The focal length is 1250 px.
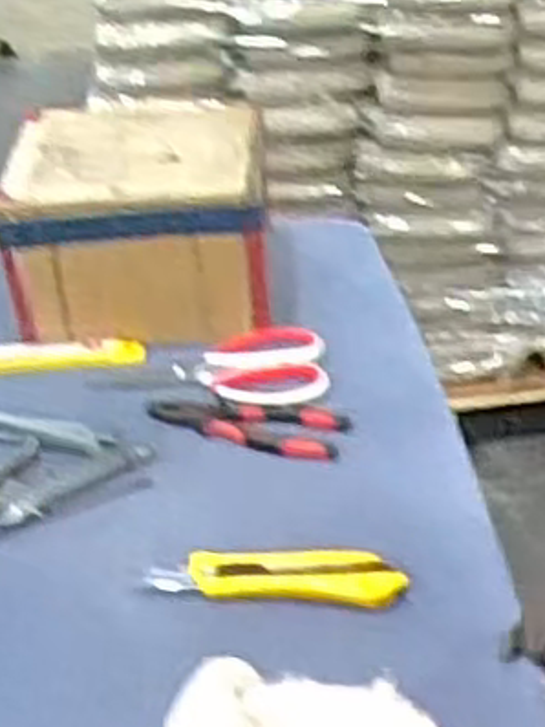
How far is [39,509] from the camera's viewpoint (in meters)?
0.895

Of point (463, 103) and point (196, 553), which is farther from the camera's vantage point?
point (463, 103)

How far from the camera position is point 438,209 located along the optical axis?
6.552 feet

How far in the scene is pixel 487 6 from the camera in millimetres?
1832

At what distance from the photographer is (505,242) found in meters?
2.036

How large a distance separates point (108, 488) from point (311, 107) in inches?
44.75

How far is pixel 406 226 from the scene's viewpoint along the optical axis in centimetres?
202.5

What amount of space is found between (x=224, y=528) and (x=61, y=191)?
1.138 feet

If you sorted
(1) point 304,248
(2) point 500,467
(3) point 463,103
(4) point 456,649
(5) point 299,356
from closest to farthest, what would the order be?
(4) point 456,649 < (5) point 299,356 < (1) point 304,248 < (3) point 463,103 < (2) point 500,467

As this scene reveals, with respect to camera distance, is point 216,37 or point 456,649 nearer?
point 456,649

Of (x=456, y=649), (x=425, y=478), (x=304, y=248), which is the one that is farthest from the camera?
(x=304, y=248)

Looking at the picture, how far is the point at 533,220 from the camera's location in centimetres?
200.7

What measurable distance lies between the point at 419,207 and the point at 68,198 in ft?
3.416

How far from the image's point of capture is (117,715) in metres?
0.744

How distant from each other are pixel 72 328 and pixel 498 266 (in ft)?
3.670

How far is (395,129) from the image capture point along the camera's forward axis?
1929 mm

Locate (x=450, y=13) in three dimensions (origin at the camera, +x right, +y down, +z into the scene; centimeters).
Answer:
(25.6, -49.4, 183.7)

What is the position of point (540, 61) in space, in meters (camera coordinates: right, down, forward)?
(0.393, -0.438, 1.865)

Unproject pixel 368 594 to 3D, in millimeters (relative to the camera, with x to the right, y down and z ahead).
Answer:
(62, 148, 792)

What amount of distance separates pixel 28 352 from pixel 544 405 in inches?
54.85

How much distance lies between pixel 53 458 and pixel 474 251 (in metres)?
1.237

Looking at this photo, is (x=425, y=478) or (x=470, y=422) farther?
(x=470, y=422)

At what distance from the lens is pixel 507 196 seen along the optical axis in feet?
6.504
